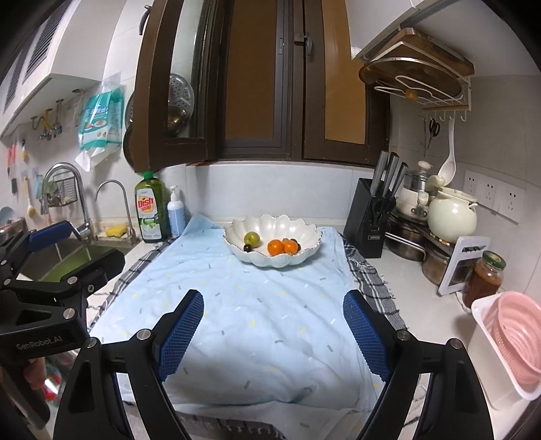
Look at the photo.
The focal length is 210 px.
Point column 210, row 86 — depth?
About 55.3 cm
Seen from the camera, which is farther off, point column 125, row 86 or point column 304, row 392?
Point column 125, row 86
Tell me the distance from the viewpoint to point column 406, row 342.
About 6.7 cm
